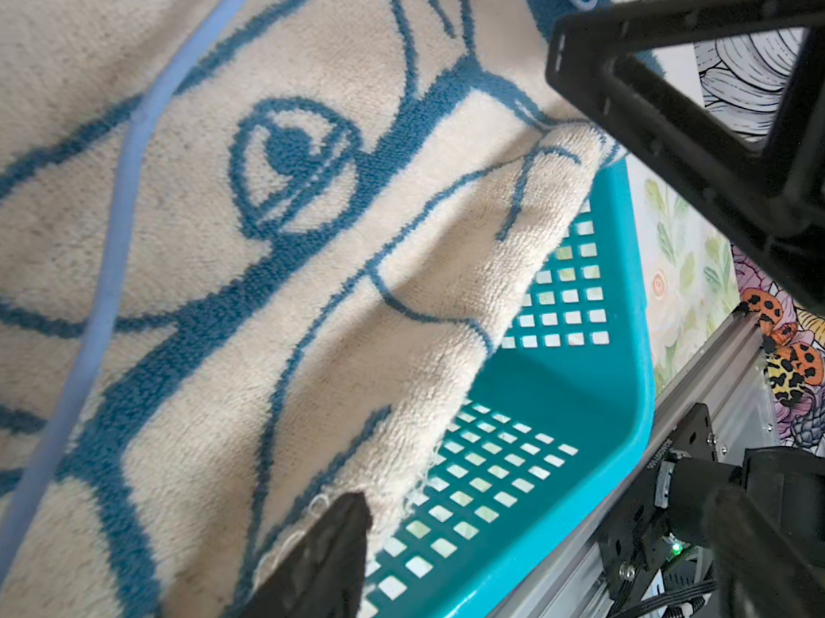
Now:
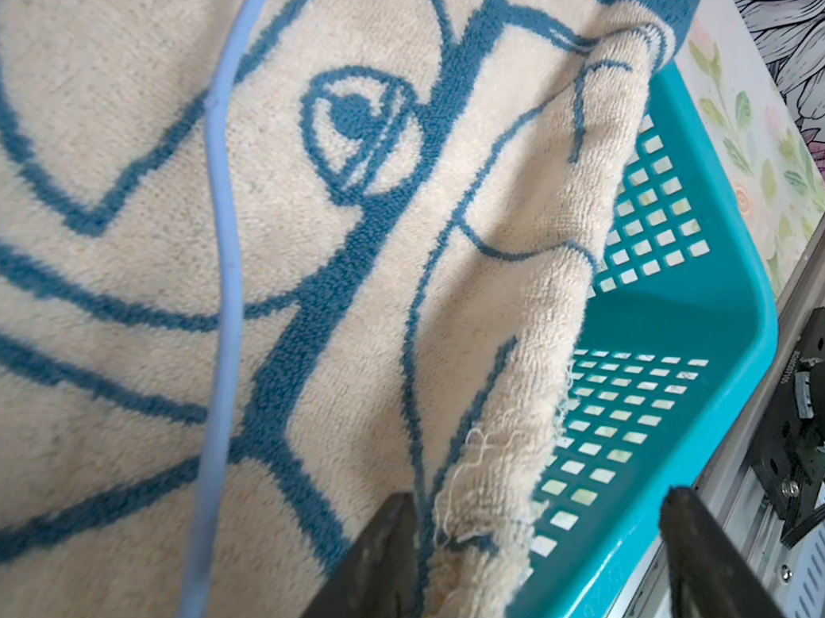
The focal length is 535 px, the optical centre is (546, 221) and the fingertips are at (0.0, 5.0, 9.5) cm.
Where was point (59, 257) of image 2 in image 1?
out of view
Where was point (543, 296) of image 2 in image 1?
[430, 371]
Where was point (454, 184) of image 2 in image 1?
[375, 236]
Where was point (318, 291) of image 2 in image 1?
[201, 317]
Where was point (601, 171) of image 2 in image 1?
[523, 257]
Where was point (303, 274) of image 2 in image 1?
[190, 298]
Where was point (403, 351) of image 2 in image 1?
[276, 388]
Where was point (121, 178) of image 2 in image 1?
[14, 165]
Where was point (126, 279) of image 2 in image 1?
out of view
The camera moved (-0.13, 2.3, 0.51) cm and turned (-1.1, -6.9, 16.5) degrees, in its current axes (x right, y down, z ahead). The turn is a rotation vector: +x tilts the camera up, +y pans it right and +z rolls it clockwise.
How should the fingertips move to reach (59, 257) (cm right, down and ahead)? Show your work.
Same point in image 1: out of view, so can't triangulate
Estimated depth ≈ 9.8 cm
Right of the camera = (x − centre x) × depth ÷ focal length = (59 − 546) × 9.8 ÷ 535 = -8.9 cm
Down from the camera = (y − centre y) × depth ÷ focal length = (257 − 221) × 9.8 ÷ 535 = 0.7 cm
From the fingertips = (right, down, depth) − fingertips = (-8.9, 0.7, 9.8) − (0.0, 5.0, 9.5) = (-8.9, -4.3, 0.3) cm
Between the fingers? no
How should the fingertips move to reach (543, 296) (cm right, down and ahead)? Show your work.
Same point in image 1: (430, 371)
Lens distortion: small
Without the rotation = (430, 371) rotated by (1.1, 6.9, -16.5) degrees = (540, 375)
Shift in y = 375 − 296 = 79 px
Pixels from centre = 375 − 221 = 154 px
Depth = (focal length × move down − pixels from centre × move ahead) ÷ shift = (535 × 2.3 − 154 × 0.51) ÷ 79 = (1230.5 − 78.54) ÷ 79 = 1151.96 ÷ 79 = 14.6 cm
Right of the camera = (x − centre x) × depth ÷ focal length = (543 − 546) × 14.6 ÷ 535 = -0.1 cm
Down from the camera = (y − centre y) × depth ÷ focal length = (296 − 221) × 14.6 ÷ 535 = 2.0 cm
From the fingertips = (right, down, depth) − fingertips = (-0.1, 2.0, 14.6) − (0.0, 5.0, 9.5) = (-0.1, -3.0, 5.1) cm
Between the fingers? no
